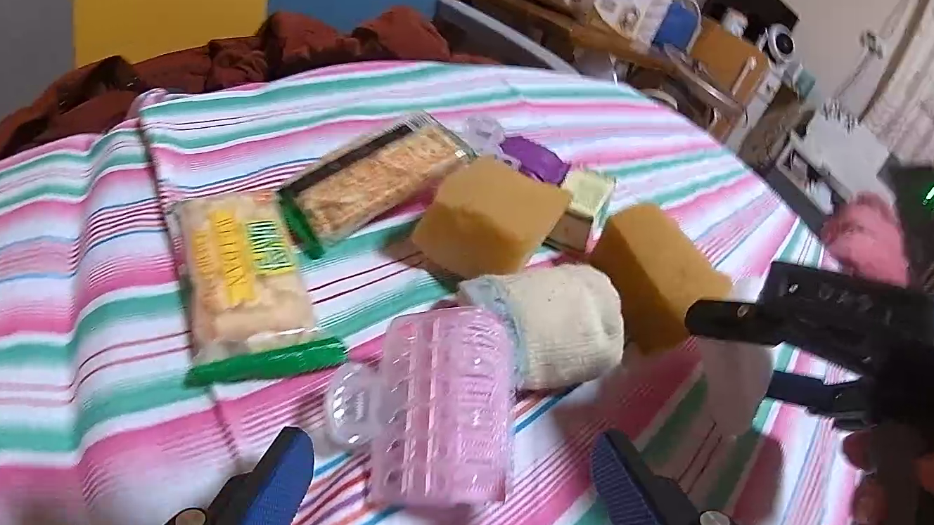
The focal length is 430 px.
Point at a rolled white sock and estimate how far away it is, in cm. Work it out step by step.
Pixel: (567, 325)
Edges: (532, 268), (553, 390)
Span in the image = √((553 - 532)² + (390 - 268)²) = 124 px
Physical span ≈ 5.3 cm
Depth = focal length · physical span / span in the image = 430 · 5.3 / 124 = 18.4 cm
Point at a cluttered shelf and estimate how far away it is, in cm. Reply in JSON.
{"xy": [672, 27], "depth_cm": 137.5}
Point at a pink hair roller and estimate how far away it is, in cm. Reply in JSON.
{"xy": [440, 399], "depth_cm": 13.6}
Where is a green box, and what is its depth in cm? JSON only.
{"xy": [584, 209], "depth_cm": 24.6}
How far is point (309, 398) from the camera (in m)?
0.155
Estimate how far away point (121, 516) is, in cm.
10.4
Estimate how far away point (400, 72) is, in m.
0.349
